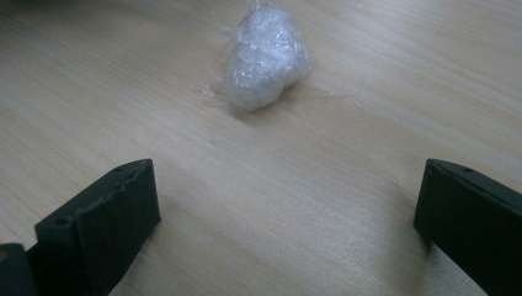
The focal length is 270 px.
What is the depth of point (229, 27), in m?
0.147
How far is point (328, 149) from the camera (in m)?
0.113
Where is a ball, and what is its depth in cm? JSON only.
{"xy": [261, 58], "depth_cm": 10.9}
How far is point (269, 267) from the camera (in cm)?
9.3
